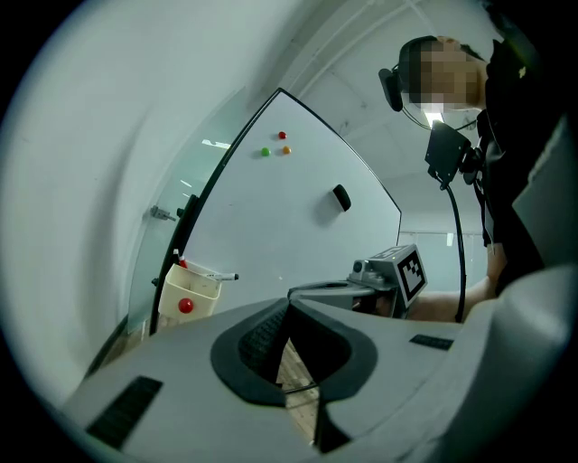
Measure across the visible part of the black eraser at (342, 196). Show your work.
Physical size ≈ 10.9 cm
Opposite edges: (336, 185), (349, 208)
Apparent size = sqrt((349 - 336)^2 + (208 - 185)^2) = 26 px
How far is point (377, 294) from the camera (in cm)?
13.9
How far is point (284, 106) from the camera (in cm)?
44.1
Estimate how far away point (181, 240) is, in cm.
29.7
